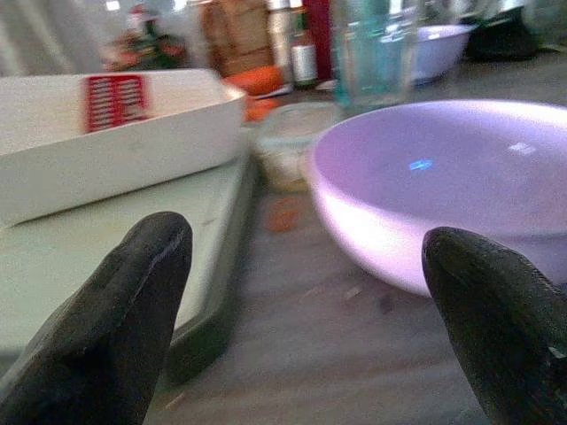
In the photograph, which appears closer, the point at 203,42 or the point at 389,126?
the point at 389,126

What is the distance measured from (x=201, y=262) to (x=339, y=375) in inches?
3.11

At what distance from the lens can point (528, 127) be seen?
187mm

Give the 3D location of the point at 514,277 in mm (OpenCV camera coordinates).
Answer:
(43, 12, 68)

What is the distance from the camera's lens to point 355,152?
0.635 ft

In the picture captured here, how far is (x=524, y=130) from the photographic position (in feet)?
0.617

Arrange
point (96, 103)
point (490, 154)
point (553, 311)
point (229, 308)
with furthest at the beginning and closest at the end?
1. point (96, 103)
2. point (490, 154)
3. point (229, 308)
4. point (553, 311)

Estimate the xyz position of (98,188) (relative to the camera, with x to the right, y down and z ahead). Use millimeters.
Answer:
(-125, -16, 238)

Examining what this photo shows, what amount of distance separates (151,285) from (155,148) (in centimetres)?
18.8

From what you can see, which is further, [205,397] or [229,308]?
[229,308]

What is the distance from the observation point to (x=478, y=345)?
0.073m

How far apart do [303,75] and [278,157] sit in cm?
34.1

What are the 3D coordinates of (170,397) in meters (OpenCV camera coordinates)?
(-0.043, 0.069, 0.134)

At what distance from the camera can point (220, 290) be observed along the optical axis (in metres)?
0.152

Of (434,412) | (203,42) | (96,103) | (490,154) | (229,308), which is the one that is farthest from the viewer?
(203,42)

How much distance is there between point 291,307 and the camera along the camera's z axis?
0.164 meters

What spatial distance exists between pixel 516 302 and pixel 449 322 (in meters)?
0.025

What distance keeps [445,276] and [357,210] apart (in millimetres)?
47

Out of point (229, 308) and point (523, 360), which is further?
point (229, 308)

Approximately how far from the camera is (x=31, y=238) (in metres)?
0.218

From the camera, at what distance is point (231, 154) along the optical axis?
262 millimetres

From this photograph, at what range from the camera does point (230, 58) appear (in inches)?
22.10

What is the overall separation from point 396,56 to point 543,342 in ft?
0.994
